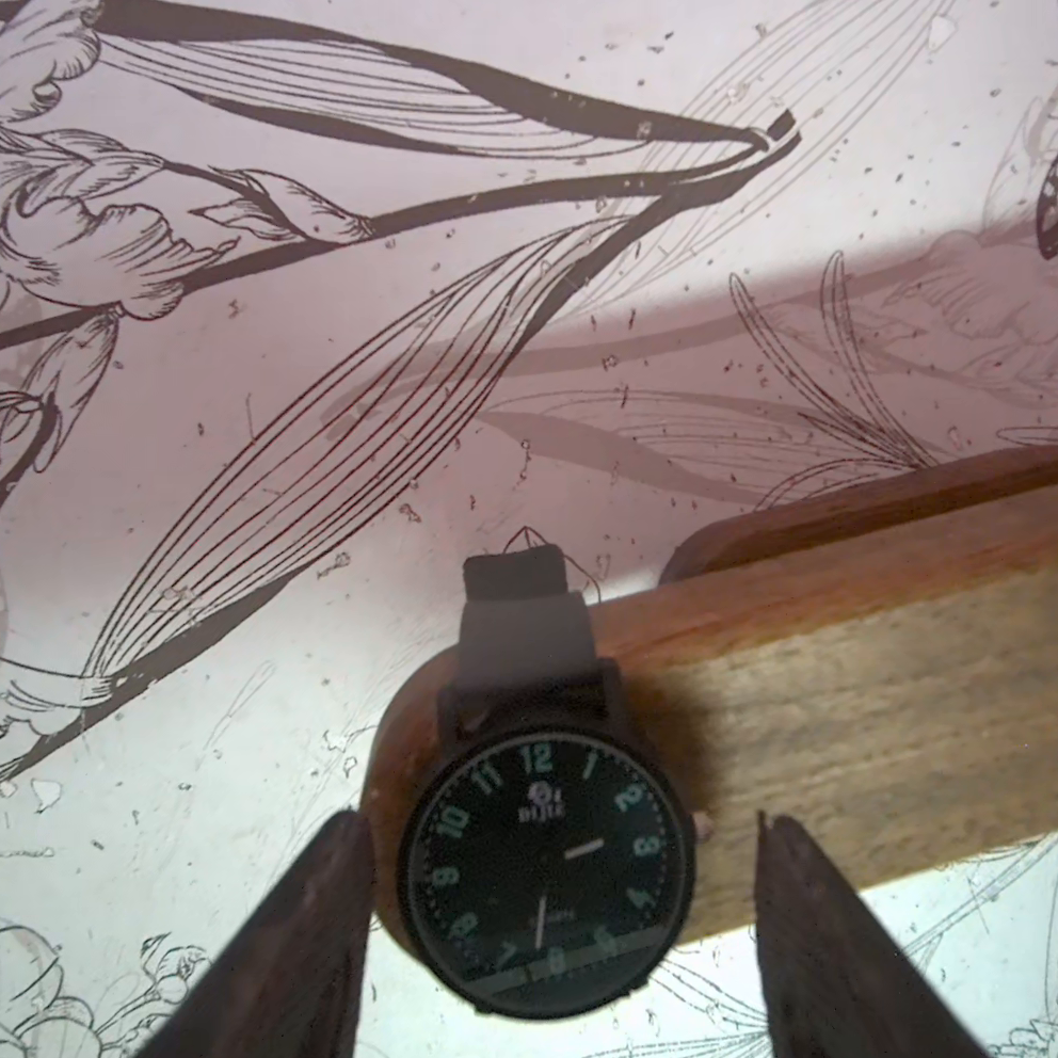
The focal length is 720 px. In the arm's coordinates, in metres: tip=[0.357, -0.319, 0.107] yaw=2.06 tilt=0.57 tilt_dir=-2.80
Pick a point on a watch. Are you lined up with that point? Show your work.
Watch: at (546, 861)
Going straight down, the gripper lands at: (569, 856)
Error right in the image ≈ -0.004 m
Error up in the image ≈ 0.002 m
Image right, in the arm's axes = (cos(yaw), sin(yaw)) = (cos(2.06), sin(2.06)) = (-0.470, 0.883)
Image up, in the arm's axes = (-sin(yaw), cos(yaw)) = (-0.883, -0.470)
Move = error right × image right + error up × image up = -0.004 × (-0.470, 0.883) + 0.002 × (-0.883, -0.470) = (0.000, -0.004) m
Target = tip + move = (0.357, -0.319) + (0.000, -0.004) = (0.357, -0.323) m
Length of the move = √(0.000² + (-0.004)²) = 0.004 m
Lined up (within 0.02 m)? 0.004 < 0.02, so yes
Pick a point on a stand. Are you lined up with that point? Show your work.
Stand: at (1020, 664)
Going straight down, the gripper lands at: (569, 856)
Error right in the image ≈ 0.071 m
Error up in the image ≈ 0.021 m
Image right, in the arm's axes = (cos(yaw), sin(yaw)) = (cos(2.06), sin(2.06)) = (-0.470, 0.883)
Image up, in the arm's axes = (-sin(yaw), cos(yaw)) = (-0.883, -0.470)
Move = error right × image right + error up × image up = 0.071 × (-0.470, 0.883) + 0.021 × (-0.883, -0.470) = (-0.052, 0.053) m
Target = tip + move = (0.357, -0.319) + (-0.052, 0.053) = (0.305, -0.266) m
Length of the move = √((-0.052)² + 0.053²) = 0.074 m
Lined up (within 0.02 m)? 0.074 ≥ 0.02, so no
